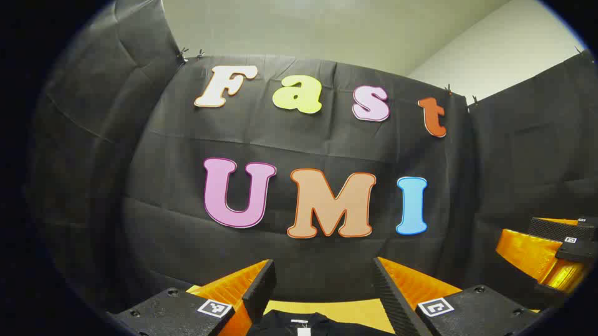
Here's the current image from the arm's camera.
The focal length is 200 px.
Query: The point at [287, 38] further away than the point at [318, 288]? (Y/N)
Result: Y
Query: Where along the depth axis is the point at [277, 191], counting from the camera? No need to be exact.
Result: 28 inches
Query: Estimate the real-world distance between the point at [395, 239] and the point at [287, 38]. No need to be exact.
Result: 93 inches
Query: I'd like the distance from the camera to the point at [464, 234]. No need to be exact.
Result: 22 inches
